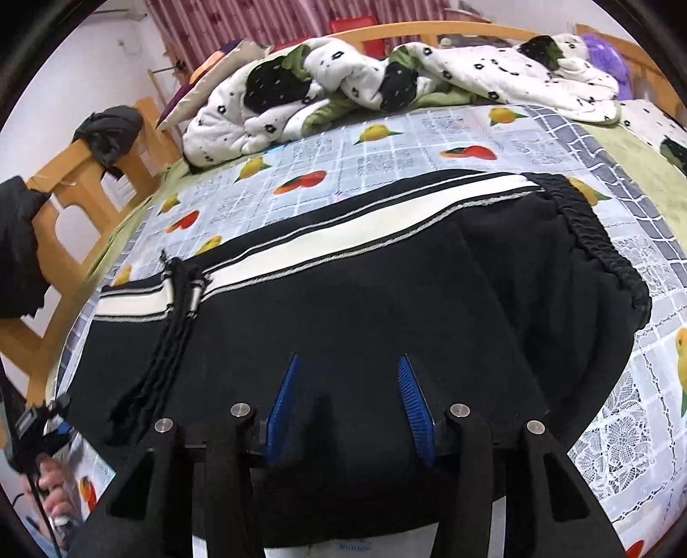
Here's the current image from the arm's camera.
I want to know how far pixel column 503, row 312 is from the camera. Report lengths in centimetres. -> roughly 14.4cm
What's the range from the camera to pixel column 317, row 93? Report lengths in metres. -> roughly 0.451m
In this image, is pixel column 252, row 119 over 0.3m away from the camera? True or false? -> true
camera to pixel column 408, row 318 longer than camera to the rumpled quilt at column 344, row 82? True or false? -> false
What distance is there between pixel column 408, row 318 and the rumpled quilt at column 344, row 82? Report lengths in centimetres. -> roughly 50.9cm
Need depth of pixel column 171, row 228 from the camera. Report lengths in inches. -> roughly 16.5in
